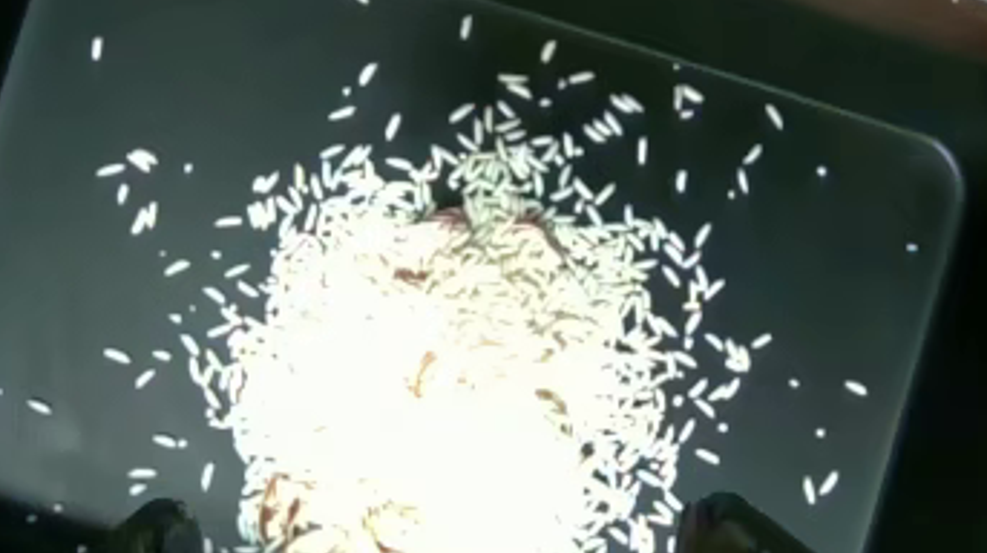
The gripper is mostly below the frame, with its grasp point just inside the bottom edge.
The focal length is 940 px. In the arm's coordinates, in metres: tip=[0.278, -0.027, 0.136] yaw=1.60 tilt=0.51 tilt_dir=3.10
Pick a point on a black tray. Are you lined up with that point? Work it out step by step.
Black tray: at (907, 240)
Where the gripper would land: (404, 376)
Gap right in the picture ~ 0.130 m
Gap up in the picture ~ 0.036 m
Picture right, in the arm's axes = (cos(yaw), sin(yaw)) = (cos(1.60), sin(1.60)) = (-0.029, 1.000)
Picture up, in the arm's axes = (-sin(yaw), cos(yaw)) = (-1.000, -0.029)
Move = gap right * picture right + gap up * picture up = 0.130 * (-0.029, 1.000) + 0.036 * (-1.000, -0.029) = (-0.040, 0.129) m
New position = tip + move = (0.278, -0.027) + (-0.040, 0.129) = (0.238, 0.102) m
Length of the move = sqrt((-0.040)**2 + 0.129**2) = 0.135 m
Lined up (within 0.02 m)? 0.135 >= 0.02, so no
